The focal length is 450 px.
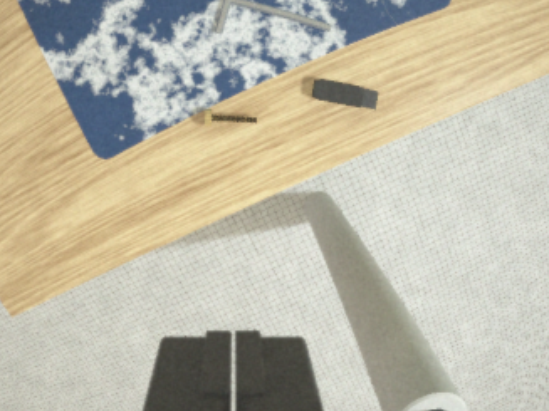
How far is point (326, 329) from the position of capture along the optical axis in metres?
1.41

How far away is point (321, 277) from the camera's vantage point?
136.6 centimetres

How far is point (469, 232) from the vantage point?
1353mm

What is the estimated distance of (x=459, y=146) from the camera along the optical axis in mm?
1281

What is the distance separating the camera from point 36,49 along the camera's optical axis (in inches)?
13.15

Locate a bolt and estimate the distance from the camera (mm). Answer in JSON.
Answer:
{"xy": [225, 118], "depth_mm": 349}

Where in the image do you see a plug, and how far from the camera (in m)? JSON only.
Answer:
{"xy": [345, 94], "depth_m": 0.348}

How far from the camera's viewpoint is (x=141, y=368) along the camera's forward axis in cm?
142.4

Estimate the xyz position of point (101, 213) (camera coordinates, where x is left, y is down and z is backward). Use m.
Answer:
(0.151, 0.006, -0.375)

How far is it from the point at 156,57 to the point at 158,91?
0.03 m

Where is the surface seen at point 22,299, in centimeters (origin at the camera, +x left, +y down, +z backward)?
(24.9, 9.1, -39.2)

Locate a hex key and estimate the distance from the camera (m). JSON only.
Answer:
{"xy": [264, 9], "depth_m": 0.332}

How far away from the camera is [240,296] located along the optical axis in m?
1.37

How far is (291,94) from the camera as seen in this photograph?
0.36 meters
